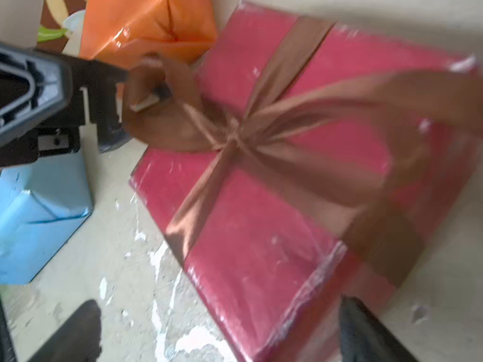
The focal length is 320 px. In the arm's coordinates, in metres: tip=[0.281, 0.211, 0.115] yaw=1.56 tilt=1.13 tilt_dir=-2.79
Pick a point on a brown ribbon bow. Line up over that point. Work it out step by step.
Brown ribbon bow: pixel (334, 191)
Where the gripper would land: (267, 322)
Gap right in the picture: about 0.033 m
Gap up in the picture: about 0.037 m
Picture right, in the arm's axes = (cos(yaw), sin(yaw)) = (cos(1.56), sin(1.56)) = (0.011, 1.000)
Picture up, in the arm's axes = (-sin(yaw), cos(yaw)) = (-1.000, 0.011)
Move = gap right * picture right + gap up * picture up = 0.033 * (0.011, 1.000) + 0.037 * (-1.000, 0.011) = (-0.037, 0.033) m
Goal = tip + move = (0.281, 0.211) + (-0.037, 0.033) = (0.244, 0.244) m
Distance to move = sqrt((-0.037)^2 + 0.033^2) = 0.050 m
Lined up before moving (within 0.02 m)? 0.050 >= 0.02, so no
